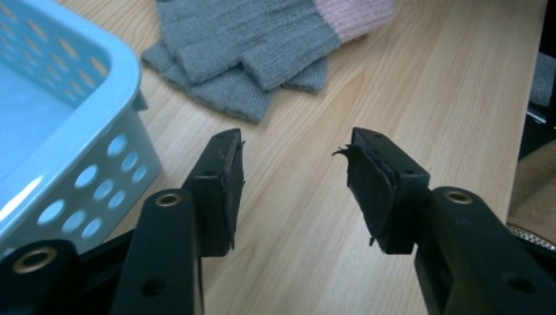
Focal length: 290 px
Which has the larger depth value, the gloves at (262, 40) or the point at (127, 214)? The gloves at (262, 40), I'd say.
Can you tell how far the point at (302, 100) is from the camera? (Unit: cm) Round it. Depth: 19 centimetres.
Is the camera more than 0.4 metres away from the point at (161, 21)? Nope.
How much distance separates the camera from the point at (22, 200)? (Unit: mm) It's 69 millimetres away.
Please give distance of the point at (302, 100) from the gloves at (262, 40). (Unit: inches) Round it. 2 inches
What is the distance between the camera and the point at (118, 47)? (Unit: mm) That's 89 millimetres.
